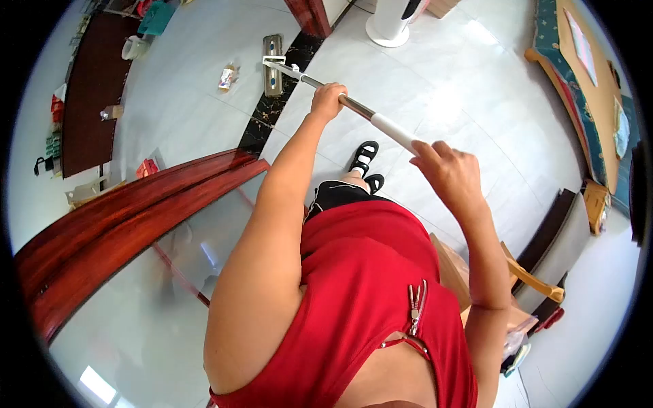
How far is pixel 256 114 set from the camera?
126.3 centimetres

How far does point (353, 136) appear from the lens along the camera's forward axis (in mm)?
1292

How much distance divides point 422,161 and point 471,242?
0.143 m

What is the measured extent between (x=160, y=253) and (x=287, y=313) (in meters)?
0.526

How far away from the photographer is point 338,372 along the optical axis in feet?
0.426

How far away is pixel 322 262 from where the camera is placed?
10.29 inches

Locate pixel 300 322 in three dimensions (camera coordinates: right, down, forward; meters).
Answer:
(-0.024, 0.114, 0.157)

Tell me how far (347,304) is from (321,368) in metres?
0.074

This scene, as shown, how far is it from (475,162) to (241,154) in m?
1.351

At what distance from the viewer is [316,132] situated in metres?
0.430

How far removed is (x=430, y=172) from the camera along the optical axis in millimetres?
270

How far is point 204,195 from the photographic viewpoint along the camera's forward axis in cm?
72.0

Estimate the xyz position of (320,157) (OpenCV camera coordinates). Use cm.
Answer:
(-4.4, -21.9, 130.2)

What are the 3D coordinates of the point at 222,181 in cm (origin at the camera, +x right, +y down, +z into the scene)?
(-48.6, -5.1, 88.1)

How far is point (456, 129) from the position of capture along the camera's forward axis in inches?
44.44

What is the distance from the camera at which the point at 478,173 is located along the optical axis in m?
0.238

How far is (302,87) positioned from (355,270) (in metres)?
1.217
